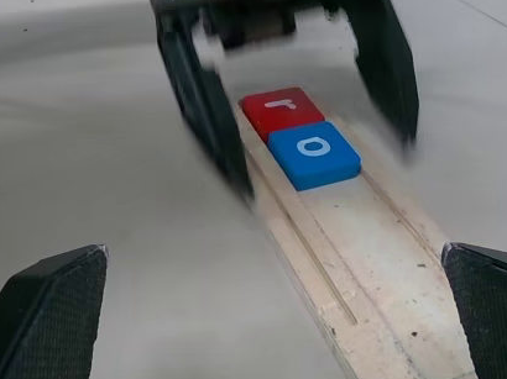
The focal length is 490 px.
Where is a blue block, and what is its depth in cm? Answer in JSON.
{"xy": [313, 153], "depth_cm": 20.2}
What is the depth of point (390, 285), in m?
0.165
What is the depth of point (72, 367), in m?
0.080
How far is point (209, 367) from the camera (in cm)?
14.4
